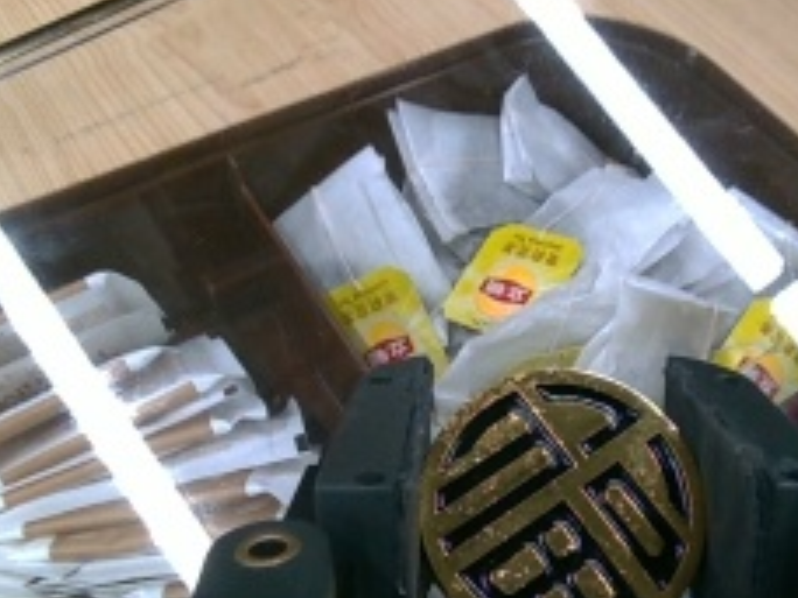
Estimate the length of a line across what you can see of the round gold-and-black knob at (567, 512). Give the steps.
True span ≈ 3.0 cm
Opposite edges: (429, 554), (694, 474)
Span in the image = √((694 − 429)² + (554 − 474)²) = 277 px
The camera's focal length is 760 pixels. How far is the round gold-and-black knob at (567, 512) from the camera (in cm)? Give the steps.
Depth = focal length × true span / span in the image = 760 × 3.0 / 277 = 8.2 cm
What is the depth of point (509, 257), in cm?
19.2
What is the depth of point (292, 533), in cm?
6.8
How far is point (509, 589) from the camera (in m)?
0.077
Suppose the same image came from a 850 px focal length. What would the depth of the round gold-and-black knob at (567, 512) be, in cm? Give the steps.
Depth = focal length × true span / span in the image = 850 × 3.0 / 277 = 9.2 cm
